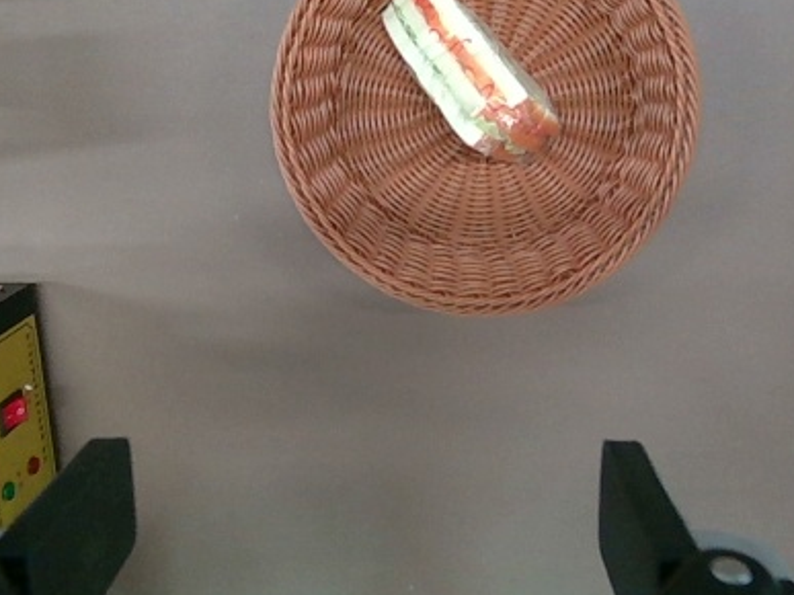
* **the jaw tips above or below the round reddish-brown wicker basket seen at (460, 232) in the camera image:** Below.
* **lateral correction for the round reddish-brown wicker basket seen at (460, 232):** Right.
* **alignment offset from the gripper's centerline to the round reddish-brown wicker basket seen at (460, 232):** Right 0.036 metres, then down 0.048 metres.
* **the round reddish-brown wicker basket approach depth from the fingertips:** 0.442 metres.
